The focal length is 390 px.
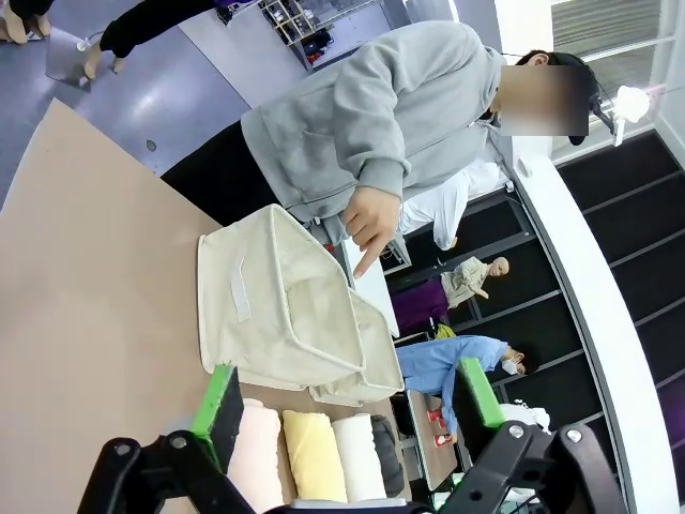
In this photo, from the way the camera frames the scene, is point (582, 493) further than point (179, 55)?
No

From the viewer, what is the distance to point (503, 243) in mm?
4351

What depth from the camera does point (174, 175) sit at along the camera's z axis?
852 millimetres

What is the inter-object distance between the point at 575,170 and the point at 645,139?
131.1 centimetres

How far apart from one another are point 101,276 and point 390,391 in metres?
0.666

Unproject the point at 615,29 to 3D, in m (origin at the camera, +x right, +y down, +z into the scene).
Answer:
(2.654, -2.263, 2.577)

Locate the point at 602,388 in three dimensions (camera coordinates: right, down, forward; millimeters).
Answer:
(2720, 1308, 3277)

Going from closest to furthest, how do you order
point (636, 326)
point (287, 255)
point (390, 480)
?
point (287, 255), point (390, 480), point (636, 326)

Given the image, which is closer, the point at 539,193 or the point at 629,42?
the point at 629,42

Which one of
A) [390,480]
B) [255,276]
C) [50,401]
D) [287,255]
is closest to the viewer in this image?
[50,401]

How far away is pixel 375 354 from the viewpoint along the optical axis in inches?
38.82

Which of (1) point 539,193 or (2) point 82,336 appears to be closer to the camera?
(2) point 82,336

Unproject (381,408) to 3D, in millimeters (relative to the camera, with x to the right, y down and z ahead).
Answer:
(121, 446, 1131)

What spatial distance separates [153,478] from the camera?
84mm

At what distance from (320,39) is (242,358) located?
3954 mm

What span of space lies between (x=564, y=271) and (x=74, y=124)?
4549 mm

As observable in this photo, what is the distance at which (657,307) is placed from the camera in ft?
10.656

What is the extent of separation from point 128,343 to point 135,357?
17 mm

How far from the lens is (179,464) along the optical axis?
85 mm

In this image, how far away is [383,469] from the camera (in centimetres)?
80.1

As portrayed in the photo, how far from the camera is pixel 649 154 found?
12.830 ft

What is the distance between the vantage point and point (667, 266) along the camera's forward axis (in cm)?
335.2

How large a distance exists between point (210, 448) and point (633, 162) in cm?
567.7
